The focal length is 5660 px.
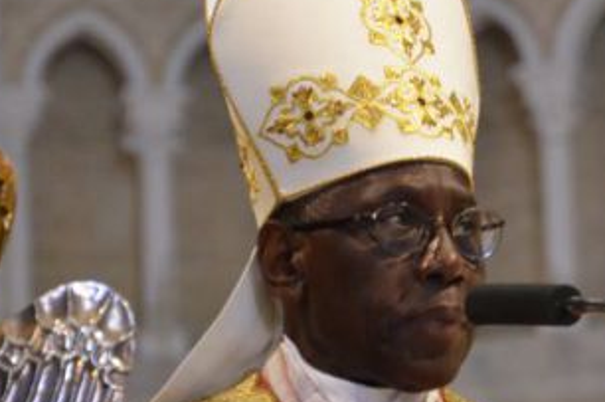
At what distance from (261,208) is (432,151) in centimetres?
36

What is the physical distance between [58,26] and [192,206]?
45.6 inches

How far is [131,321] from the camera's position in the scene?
627cm

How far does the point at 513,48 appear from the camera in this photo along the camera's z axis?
93.0 feet

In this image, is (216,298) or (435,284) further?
(216,298)

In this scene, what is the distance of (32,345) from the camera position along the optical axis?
246 inches

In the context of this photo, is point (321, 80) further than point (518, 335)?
No

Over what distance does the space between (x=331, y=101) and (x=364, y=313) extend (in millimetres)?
471

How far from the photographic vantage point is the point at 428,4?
886 cm

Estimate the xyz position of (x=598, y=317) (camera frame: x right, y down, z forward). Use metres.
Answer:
(1.42, 0.56, 27.24)

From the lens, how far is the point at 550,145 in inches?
1098

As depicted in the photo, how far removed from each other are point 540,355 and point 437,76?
18.5 meters

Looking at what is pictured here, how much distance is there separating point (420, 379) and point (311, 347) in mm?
417

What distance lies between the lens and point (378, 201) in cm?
838

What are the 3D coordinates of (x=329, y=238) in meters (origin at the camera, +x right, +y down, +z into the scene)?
(0.04, 0.06, 8.35)

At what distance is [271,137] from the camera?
857 cm

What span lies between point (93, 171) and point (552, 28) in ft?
8.13

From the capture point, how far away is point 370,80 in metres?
8.61

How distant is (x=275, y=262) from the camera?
8567mm

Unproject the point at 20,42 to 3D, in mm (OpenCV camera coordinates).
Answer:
(-1404, -788, 28223)

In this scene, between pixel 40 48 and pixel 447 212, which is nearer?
pixel 447 212
